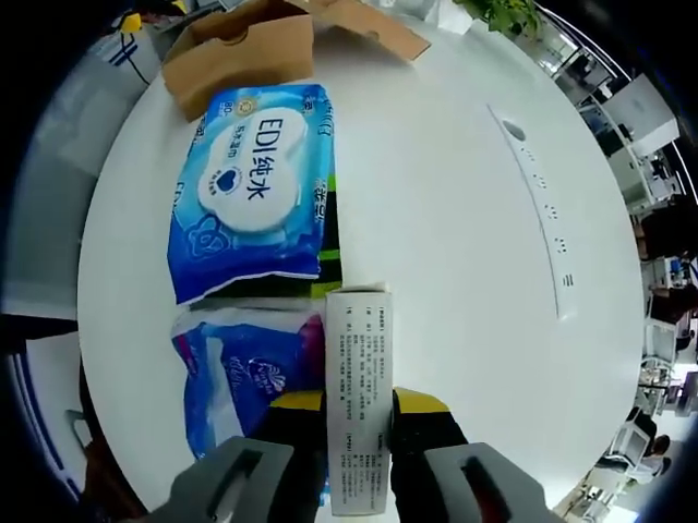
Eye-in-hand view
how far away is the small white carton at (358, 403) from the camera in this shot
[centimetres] approx. 8.2 centimetres
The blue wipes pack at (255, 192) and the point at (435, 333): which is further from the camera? the point at (435, 333)
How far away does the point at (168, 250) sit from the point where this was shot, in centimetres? approx. 11.2 centimetres
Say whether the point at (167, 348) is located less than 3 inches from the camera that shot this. no
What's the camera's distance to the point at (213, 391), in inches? approx. 3.1 inches
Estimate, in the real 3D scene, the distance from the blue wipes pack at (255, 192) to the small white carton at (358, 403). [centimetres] approx. 12.6 centimetres
